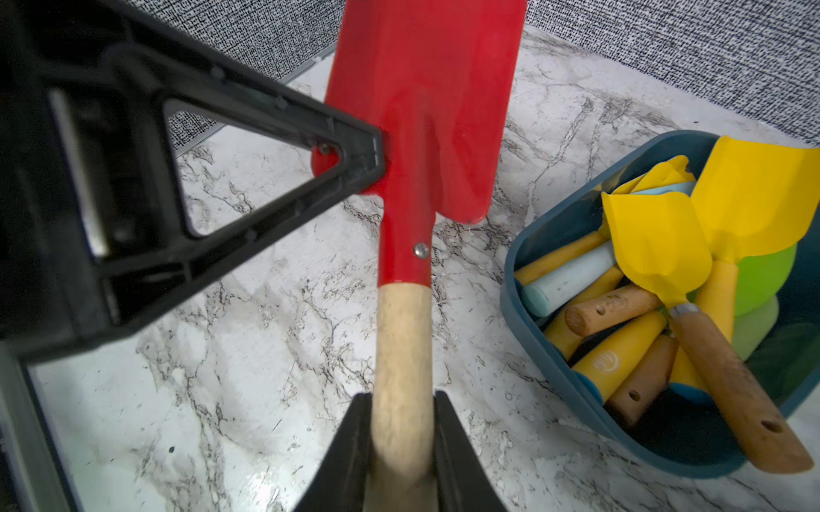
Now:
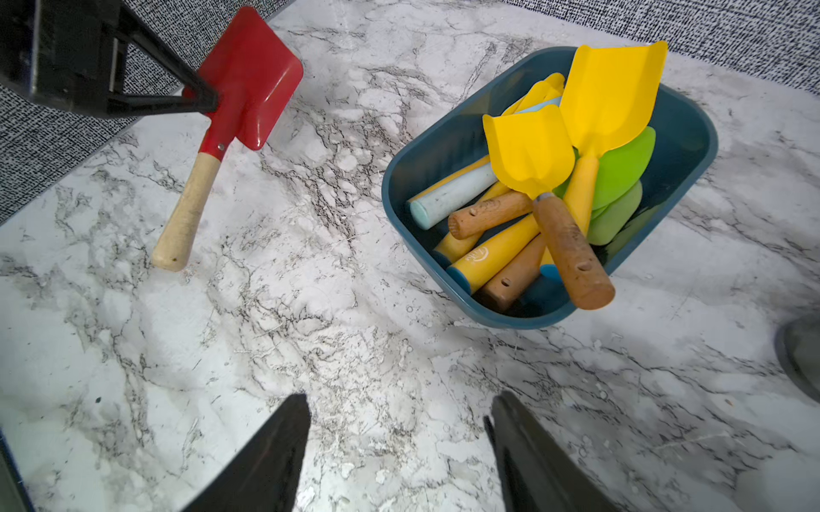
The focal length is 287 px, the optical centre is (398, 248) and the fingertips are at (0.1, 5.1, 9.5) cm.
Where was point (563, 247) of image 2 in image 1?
[733, 388]
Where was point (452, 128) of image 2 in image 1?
[572, 206]
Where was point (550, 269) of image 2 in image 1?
[687, 390]
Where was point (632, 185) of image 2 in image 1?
[771, 295]
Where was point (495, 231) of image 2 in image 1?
[614, 327]
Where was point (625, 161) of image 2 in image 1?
[761, 265]
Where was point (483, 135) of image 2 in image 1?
[600, 215]
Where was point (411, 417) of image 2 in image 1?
out of view
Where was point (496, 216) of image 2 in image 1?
[623, 316]
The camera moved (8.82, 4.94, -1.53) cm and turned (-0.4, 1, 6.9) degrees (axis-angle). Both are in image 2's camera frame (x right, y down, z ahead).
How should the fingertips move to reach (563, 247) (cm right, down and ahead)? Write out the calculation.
Same point in image 1: (733, 388)
Lens distortion: small
Corrected for the turn = (733, 388) rotated by (0.4, -1, -6.9) degrees = (734, 343)
Parallax in x = 734 - 563 = 171 px
Pixels from centre = 734 - 398 = 336 px
Depth = (focal length * move right - pixels from centre * move ahead) / parallax = (287 * 8.82 - 336 * (-1.53)) / 171 = (2531.34 - (-514.08)) / 171 = 3045.42 / 171 = 17.8 cm
Right of the camera = (x - centre x) * depth / focal length = (563 - 398) * 17.8 / 287 = 10.2 cm
Down from the camera = (y - centre y) * depth / focal length = (247 - 248) * 17.8 / 287 = -0.1 cm
From the fingertips = (right, down, depth) - fingertips = (10.2, -0.1, 17.8) - (0.1, 5.1, 9.5) = (10.1, -5.2, 8.3) cm
Would closing now pinch that exact spot? no
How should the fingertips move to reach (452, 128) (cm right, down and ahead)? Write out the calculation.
Same point in image 1: (572, 206)
Lens distortion: small
Corrected for the turn = (572, 206) rotated by (0.4, -1, -6.9) degrees = (559, 184)
Parallax in x = 559 - 452 = 107 px
Pixels from centre = 559 - 398 = 161 px
Depth = (focal length * move right - pixels from centre * move ahead) / parallax = (287 * 8.82 - 161 * (-1.53)) / 107 = (2531.34 - (-246.33)) / 107 = 2777.67 / 107 = 26.0 cm
Right of the camera: about 4.8 cm
Down from the camera: about -10.2 cm
From the fingertips = (right, down, depth) - fingertips = (4.8, -10.2, 26.0) - (0.1, 5.1, 9.5) = (4.7, -15.3, 16.5) cm
Would closing now pinch that exact spot? no
